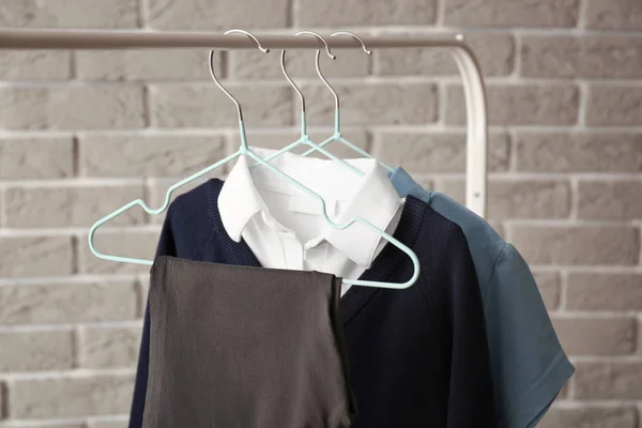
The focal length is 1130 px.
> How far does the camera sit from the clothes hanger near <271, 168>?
1.25m
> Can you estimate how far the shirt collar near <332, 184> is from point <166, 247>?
0.23m
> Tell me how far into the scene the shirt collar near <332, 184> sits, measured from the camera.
1.39m
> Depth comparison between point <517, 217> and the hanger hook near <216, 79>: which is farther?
point <517, 217>
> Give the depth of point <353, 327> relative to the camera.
1.28m
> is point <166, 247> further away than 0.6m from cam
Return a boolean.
true
